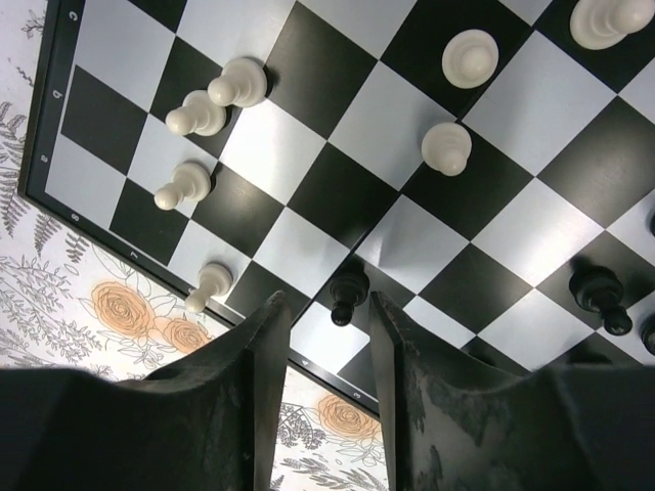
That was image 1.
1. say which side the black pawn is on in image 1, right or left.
right
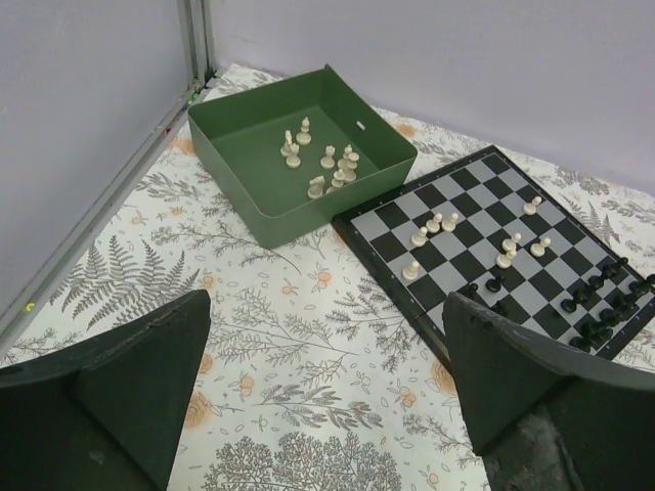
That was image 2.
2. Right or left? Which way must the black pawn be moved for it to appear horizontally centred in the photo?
left
